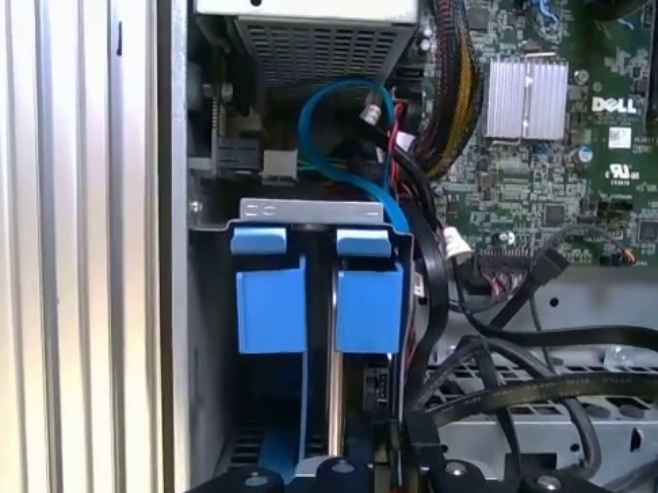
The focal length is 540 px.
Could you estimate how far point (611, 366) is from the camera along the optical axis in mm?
318

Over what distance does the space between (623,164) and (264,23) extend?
0.24 meters

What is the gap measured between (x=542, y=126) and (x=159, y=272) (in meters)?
0.23

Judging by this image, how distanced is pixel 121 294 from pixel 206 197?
0.520ft

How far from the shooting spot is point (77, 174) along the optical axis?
311 millimetres

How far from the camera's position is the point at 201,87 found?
0.17 meters

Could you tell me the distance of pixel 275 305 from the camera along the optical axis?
16.6cm

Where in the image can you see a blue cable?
[306, 129]

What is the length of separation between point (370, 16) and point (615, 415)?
208mm

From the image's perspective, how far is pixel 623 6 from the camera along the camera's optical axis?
0.25m

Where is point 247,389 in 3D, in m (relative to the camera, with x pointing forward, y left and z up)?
(0.302, 0.046, -0.081)

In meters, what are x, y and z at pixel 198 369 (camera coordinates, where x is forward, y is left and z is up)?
(0.184, 0.045, -0.042)

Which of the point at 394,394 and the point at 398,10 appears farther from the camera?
the point at 394,394

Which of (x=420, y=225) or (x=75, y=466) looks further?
(x=75, y=466)

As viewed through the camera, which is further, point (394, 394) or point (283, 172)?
point (283, 172)

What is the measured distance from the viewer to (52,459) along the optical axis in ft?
1.06

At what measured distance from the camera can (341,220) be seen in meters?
0.17

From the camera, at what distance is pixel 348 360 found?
17.4 cm
